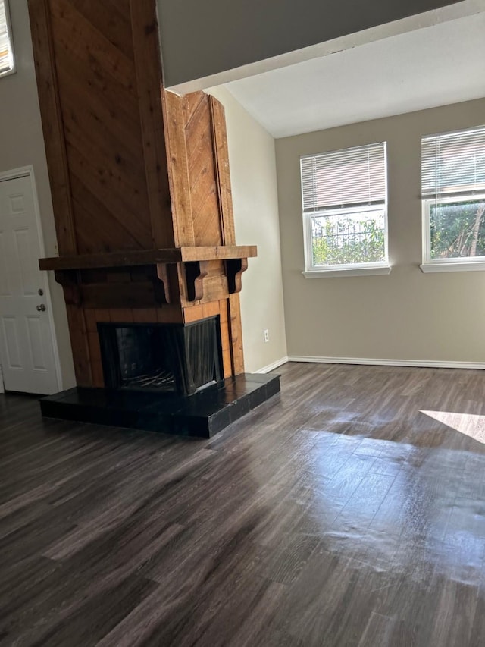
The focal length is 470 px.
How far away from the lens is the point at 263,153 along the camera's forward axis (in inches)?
184

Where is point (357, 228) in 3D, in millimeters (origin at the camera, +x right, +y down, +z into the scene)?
(1132, -934, 4617)

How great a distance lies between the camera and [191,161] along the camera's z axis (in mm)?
3428

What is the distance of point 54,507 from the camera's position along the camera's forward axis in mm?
2318

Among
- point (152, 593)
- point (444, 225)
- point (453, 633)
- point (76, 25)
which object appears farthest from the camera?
point (444, 225)

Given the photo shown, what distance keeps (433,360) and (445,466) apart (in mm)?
2200

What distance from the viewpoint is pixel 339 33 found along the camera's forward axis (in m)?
2.33

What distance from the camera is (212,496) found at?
2.31 metres

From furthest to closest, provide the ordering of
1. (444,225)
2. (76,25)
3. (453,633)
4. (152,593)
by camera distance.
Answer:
(444,225)
(76,25)
(152,593)
(453,633)

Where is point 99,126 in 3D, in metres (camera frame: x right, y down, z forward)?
(-1.04, -1.43, 3.40)

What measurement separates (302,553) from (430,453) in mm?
1141

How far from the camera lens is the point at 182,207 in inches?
129

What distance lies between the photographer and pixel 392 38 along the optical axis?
3320 mm

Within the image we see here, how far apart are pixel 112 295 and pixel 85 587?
2305mm

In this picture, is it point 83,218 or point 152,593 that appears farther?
point 83,218

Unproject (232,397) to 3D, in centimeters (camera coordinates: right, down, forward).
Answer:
(-7, 54, 338)

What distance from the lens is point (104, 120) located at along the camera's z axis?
3369 mm

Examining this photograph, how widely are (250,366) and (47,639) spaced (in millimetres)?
3099

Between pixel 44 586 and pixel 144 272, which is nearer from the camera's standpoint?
pixel 44 586

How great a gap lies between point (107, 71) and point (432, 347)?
360 centimetres

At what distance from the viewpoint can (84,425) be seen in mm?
3504

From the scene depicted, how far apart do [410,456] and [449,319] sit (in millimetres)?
2139
